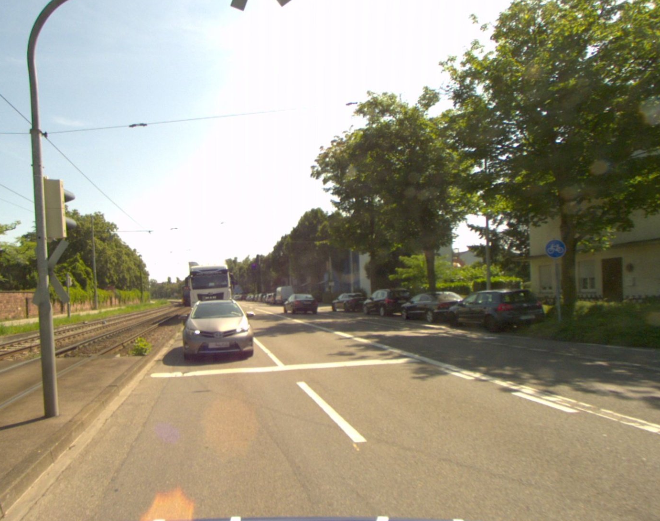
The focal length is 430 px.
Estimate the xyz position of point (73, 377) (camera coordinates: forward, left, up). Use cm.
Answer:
(768, 514, -233)

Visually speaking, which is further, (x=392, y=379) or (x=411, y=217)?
(x=411, y=217)

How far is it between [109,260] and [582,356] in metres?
65.6

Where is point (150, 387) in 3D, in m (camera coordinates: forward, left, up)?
(7.62, 3.44, -2.40)

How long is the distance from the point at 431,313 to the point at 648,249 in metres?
10.1

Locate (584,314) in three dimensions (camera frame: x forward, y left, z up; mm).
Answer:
(16818, -8242, -1925)

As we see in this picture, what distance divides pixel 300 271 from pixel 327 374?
65.3m

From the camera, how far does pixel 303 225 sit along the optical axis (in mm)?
63447

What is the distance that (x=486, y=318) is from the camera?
1705 cm

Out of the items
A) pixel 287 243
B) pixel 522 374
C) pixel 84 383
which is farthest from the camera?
pixel 287 243

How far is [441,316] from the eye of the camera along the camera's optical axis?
20.9 meters

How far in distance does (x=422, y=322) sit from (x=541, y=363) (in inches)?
503

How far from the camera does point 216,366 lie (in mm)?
9873

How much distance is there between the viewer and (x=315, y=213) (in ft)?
213

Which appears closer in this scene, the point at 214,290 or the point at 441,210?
the point at 214,290

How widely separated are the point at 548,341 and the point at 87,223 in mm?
67469

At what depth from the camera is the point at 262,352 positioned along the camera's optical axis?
38.6ft

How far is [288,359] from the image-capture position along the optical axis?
10.5 m

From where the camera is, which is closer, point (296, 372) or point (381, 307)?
point (296, 372)

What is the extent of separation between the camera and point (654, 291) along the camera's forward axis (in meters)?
23.1

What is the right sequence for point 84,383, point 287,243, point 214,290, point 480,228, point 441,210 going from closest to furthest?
point 84,383 → point 214,290 → point 441,210 → point 480,228 → point 287,243

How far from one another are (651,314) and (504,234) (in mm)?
35732

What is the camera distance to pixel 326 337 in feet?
49.4
